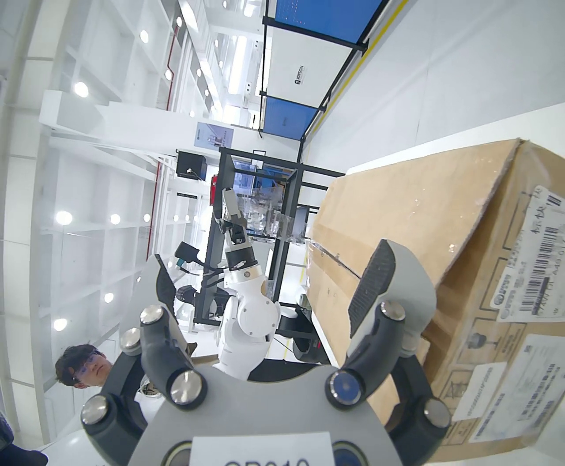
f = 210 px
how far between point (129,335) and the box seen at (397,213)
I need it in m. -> 0.201 m
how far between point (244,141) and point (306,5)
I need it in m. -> 2.667 m
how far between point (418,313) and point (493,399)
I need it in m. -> 0.154 m
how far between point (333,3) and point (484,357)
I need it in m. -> 2.773 m
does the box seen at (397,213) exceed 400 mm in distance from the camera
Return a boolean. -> false
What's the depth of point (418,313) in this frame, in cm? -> 7.7 cm
